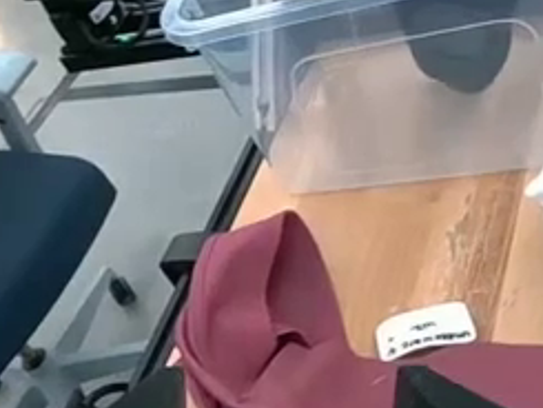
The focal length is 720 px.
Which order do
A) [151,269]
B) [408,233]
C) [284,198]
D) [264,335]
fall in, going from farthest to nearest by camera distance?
[151,269], [284,198], [408,233], [264,335]

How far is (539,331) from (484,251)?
6.2 centimetres

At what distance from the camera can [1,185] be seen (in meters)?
1.250

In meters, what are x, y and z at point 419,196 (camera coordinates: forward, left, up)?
(0.463, -0.093, 0.004)

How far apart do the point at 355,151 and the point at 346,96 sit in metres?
0.046

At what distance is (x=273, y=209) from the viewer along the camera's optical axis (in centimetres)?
50.0

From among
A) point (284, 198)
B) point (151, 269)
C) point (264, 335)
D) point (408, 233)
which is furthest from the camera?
point (151, 269)

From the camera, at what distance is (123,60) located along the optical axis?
0.739 metres

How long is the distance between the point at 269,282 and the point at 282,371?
2.60 inches

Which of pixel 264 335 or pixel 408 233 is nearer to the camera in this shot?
pixel 264 335

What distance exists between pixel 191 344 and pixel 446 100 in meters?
0.197

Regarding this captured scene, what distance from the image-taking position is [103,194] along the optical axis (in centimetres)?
118.0

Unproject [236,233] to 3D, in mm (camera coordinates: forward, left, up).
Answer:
(424, 22, -18)

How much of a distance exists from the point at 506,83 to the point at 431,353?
15.3 centimetres

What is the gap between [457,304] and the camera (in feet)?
1.273

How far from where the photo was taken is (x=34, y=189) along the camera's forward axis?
1.192 metres

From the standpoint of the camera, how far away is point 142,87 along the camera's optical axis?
2437 millimetres

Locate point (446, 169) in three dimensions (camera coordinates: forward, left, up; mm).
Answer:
(460, -108, 20)

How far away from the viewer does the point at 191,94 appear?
2298 mm

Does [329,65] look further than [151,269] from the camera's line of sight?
No

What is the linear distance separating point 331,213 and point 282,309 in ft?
0.302

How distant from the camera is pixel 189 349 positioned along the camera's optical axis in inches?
15.11

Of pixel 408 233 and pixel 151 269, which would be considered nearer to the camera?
pixel 408 233
